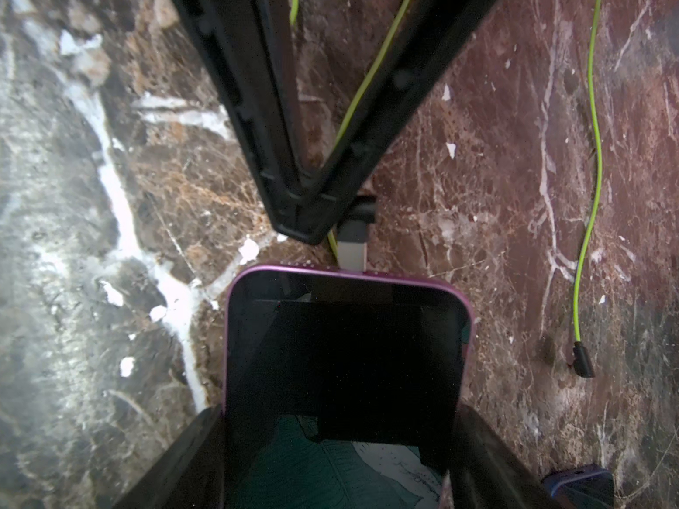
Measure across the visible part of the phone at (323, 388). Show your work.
Actual size ≈ 6.9 cm
Edge pixels: (224, 385), (459, 393)
Size in pixels = √((459 - 224)² + (393 - 385)²) = 235 px
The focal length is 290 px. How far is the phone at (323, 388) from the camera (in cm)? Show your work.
Depth = focal length × actual size / size in pixels = 290 × 6.9 / 235 = 8.5 cm
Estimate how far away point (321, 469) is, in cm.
9.0
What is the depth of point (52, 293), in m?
0.097
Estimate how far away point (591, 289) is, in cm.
20.9
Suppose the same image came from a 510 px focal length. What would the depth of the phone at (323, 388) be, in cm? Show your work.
Depth = focal length × actual size / size in pixels = 510 × 6.9 / 235 = 15.0 cm
